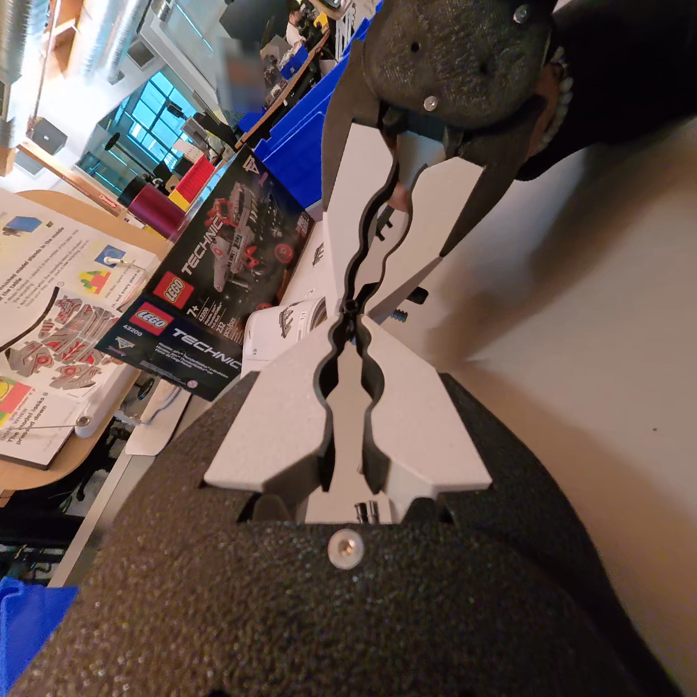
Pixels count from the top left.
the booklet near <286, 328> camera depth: 11.9 in
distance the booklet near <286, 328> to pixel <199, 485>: 9.6 in
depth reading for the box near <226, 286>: 13.9 in
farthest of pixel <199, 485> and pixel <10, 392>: pixel <10, 392>
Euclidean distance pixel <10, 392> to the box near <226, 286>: 9.7 in
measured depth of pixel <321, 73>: 126.9 in
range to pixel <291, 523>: 2.2 in
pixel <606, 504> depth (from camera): 4.8 in
